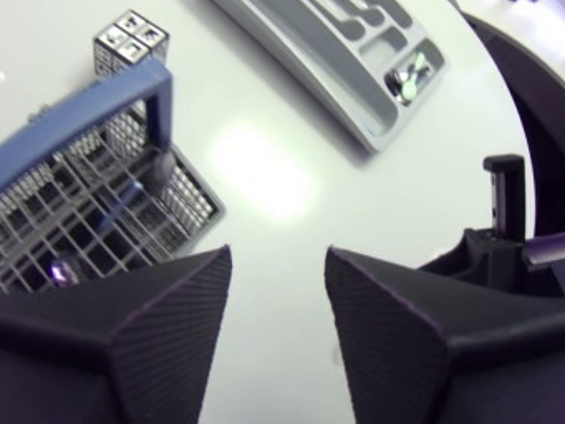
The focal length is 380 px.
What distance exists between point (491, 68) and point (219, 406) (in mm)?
790

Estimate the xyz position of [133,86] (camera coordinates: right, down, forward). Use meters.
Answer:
(-0.071, -0.057, 0.160)

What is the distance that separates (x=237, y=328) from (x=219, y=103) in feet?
0.819

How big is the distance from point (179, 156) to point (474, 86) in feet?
1.992

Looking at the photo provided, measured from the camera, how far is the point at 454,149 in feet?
1.778

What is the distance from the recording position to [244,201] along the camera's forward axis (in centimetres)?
39.4

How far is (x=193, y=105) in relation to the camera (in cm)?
40.4

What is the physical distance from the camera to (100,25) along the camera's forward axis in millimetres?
388

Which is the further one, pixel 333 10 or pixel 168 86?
pixel 333 10

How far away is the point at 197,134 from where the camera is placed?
0.396 m

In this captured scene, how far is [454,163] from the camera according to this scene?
1.747ft

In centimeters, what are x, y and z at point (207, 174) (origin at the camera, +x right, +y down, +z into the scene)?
(-7.8, -3.8, 38.8)

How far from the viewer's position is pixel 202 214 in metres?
0.262

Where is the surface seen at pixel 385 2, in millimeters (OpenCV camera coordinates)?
(181, -356, 557)

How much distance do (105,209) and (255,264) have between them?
184mm

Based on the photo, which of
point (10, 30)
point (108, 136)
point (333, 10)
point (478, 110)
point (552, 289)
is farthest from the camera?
point (478, 110)

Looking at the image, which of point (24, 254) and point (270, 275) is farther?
point (270, 275)

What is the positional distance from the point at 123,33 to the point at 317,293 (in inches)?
13.43

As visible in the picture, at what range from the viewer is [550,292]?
155 millimetres

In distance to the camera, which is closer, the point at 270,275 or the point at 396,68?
the point at 270,275

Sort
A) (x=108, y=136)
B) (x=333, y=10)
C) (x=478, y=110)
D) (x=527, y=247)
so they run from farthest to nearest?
(x=478, y=110) → (x=333, y=10) → (x=108, y=136) → (x=527, y=247)

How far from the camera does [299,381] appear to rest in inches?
14.04

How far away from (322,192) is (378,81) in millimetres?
174
